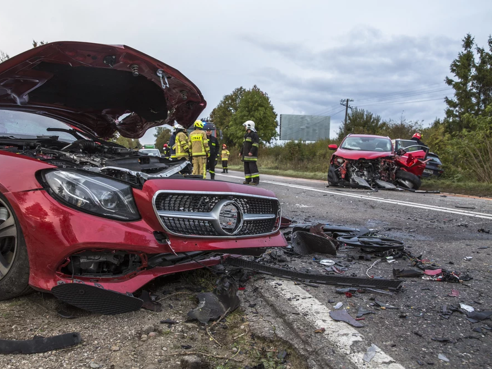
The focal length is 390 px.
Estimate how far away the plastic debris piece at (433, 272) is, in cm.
307.0
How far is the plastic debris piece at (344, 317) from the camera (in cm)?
223.4
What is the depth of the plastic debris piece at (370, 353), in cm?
184.0
